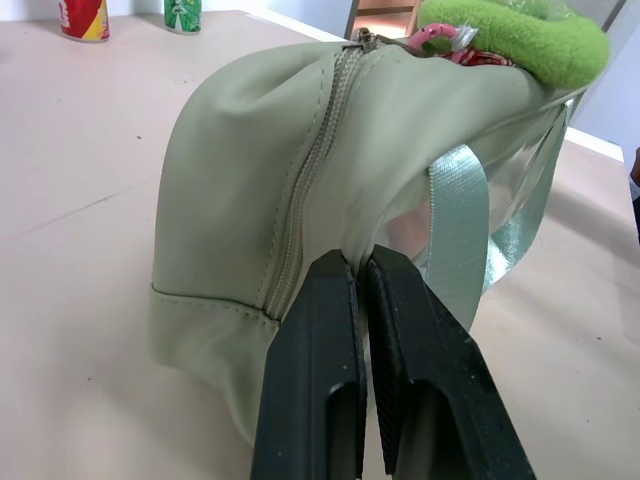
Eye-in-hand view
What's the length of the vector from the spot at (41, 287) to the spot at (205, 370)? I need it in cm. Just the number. 12
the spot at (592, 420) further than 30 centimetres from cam No
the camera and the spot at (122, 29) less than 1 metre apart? Yes
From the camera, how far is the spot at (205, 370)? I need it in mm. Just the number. 153
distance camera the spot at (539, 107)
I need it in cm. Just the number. 14
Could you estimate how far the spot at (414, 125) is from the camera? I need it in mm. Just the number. 105
